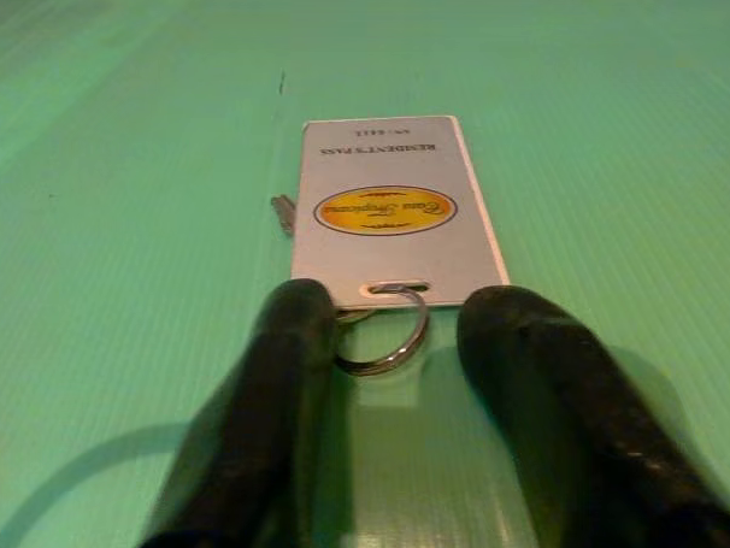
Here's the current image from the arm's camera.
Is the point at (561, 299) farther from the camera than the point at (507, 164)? No.
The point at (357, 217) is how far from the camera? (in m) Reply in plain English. 0.127 meters from the camera.
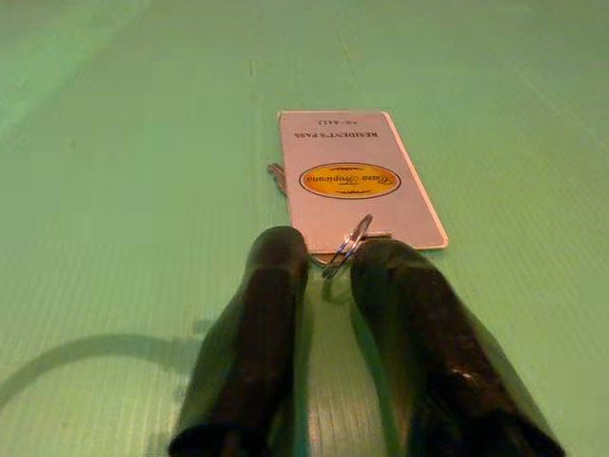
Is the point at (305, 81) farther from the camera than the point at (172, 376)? Yes.
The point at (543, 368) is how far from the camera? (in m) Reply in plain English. 0.103 meters from the camera.
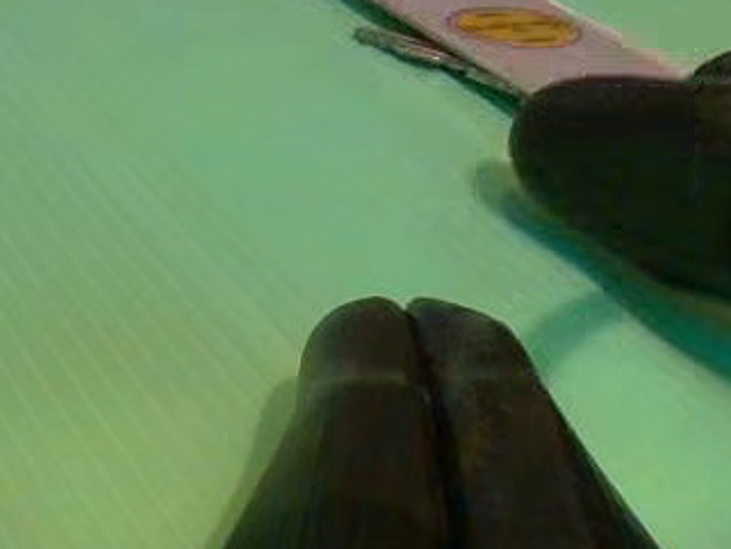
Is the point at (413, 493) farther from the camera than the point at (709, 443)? No.
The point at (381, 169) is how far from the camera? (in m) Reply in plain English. 0.163 meters from the camera.
